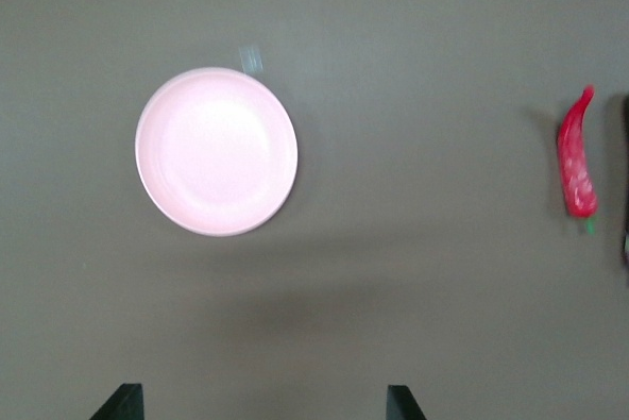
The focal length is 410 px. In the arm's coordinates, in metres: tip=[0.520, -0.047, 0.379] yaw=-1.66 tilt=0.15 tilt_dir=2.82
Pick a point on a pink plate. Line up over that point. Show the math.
Pink plate: at (217, 153)
Where the gripper would land: (294, 218)
Error right in the picture ≈ -0.095 m
Error up in the picture ≈ 0.085 m
Picture right, in the arm's axes = (cos(yaw), sin(yaw)) = (cos(-1.66), sin(-1.66)) = (-0.089, -0.996)
Picture up, in the arm's axes = (-sin(yaw), cos(yaw)) = (0.996, -0.089)
Move = error right × picture right + error up × picture up = -0.095 × (-0.089, -0.996) + 0.085 × (0.996, -0.089) = (0.093, 0.087) m
New position = tip + move = (0.520, -0.047) + (0.093, 0.087) = (0.613, 0.040) m
Distance to move = √(0.093² + 0.087²) = 0.127 m
Already lined up (within 0.02 m)? 0.127 ≥ 0.02, so no
